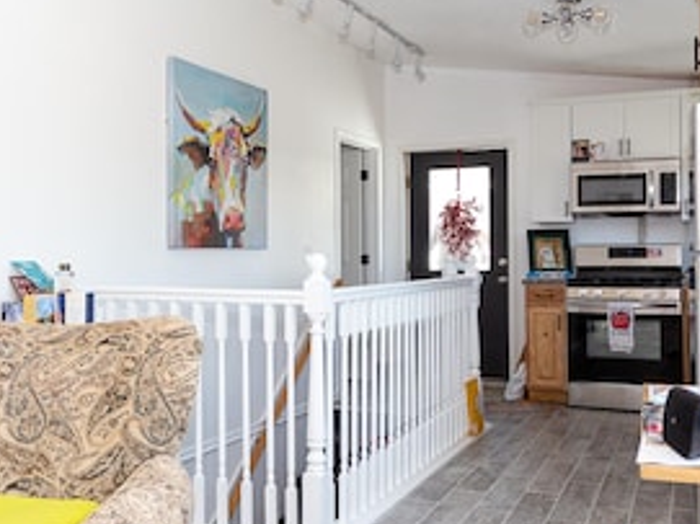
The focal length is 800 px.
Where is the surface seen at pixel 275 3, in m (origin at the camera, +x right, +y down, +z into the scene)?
(-0.47, -1.59, 4.99)

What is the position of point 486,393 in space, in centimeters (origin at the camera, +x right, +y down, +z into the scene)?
(109, 106, 647)

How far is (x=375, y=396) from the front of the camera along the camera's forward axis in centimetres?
349

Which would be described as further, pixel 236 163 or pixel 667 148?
pixel 667 148

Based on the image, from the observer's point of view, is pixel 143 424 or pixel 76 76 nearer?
pixel 143 424

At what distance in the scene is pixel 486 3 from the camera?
4.84 metres

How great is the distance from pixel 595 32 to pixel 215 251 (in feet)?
9.24

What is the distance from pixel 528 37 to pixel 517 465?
2.90m

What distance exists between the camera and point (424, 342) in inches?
163

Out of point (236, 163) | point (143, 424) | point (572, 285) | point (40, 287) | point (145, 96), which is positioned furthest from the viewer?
point (572, 285)

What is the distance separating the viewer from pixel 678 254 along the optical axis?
603cm

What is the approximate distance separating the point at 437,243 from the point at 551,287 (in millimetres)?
1238

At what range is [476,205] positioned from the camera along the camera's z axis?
6904 mm

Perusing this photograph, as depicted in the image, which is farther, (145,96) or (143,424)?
(145,96)

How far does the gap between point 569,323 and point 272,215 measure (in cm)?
239

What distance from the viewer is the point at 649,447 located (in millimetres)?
1556

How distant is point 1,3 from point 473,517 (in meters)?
2.82

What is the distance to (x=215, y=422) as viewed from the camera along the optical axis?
13.4 ft

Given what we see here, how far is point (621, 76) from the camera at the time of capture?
658 cm

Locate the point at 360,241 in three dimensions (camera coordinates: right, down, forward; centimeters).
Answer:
(8, -17, 675)

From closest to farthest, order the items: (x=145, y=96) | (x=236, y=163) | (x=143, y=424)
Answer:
(x=143, y=424), (x=145, y=96), (x=236, y=163)

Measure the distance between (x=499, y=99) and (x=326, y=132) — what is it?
5.80 feet

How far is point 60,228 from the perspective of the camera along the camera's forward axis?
3336 millimetres
